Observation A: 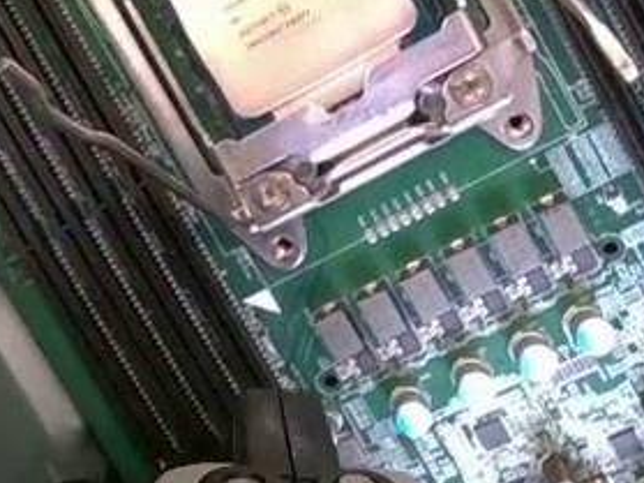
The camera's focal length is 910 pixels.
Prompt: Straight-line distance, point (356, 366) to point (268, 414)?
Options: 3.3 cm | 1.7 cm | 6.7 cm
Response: 6.7 cm

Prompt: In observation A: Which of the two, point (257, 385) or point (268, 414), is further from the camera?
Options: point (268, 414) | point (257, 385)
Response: point (257, 385)

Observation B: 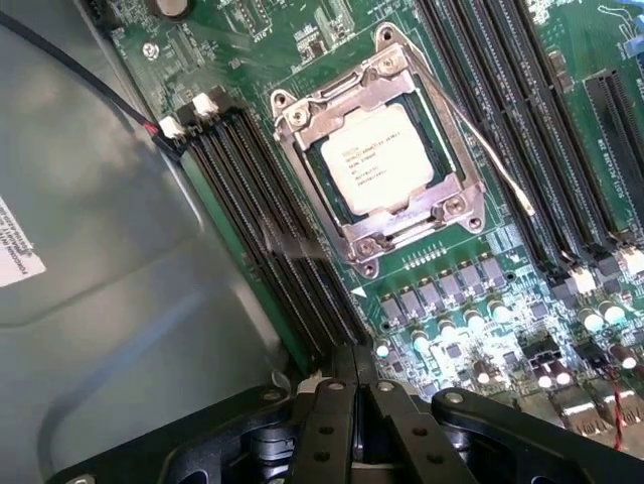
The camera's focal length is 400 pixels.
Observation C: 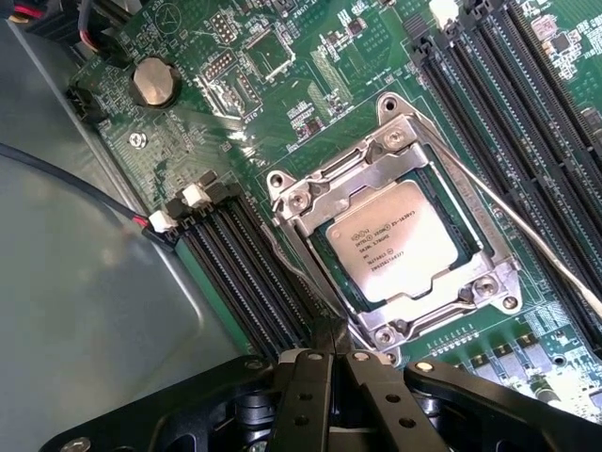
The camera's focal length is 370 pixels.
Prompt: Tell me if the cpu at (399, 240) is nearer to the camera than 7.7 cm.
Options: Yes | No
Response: No

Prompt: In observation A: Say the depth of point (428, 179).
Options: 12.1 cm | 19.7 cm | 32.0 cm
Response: 19.7 cm

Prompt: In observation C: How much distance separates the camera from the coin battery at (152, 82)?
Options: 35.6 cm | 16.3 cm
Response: 16.3 cm

